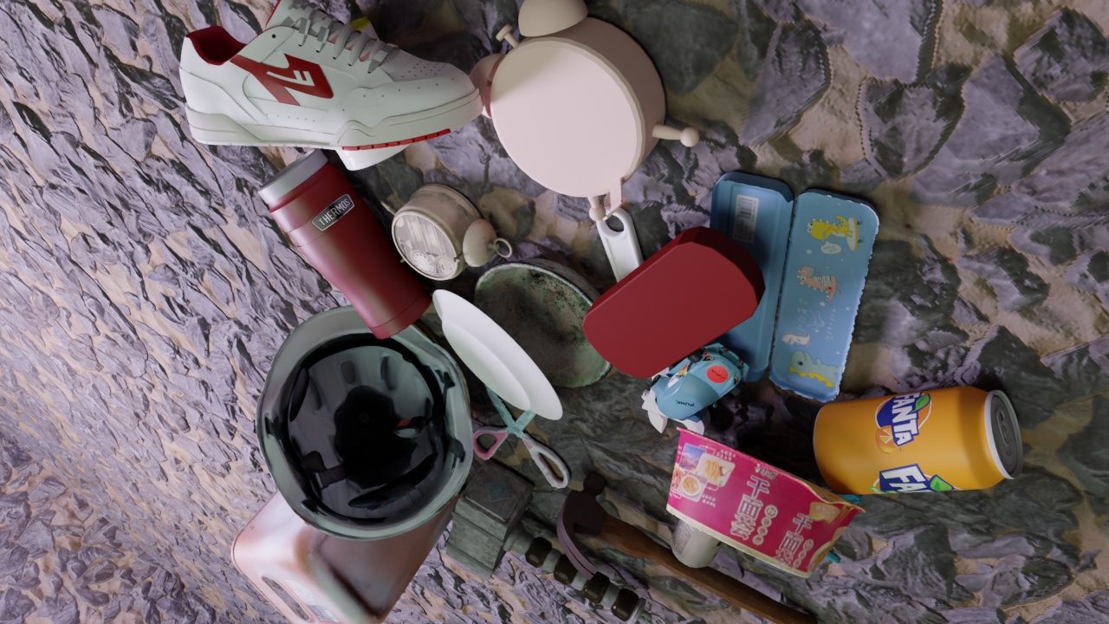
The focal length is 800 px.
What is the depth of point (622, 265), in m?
0.747
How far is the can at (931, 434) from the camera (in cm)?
64.5
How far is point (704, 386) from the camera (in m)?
0.722
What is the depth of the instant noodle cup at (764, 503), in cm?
72.1
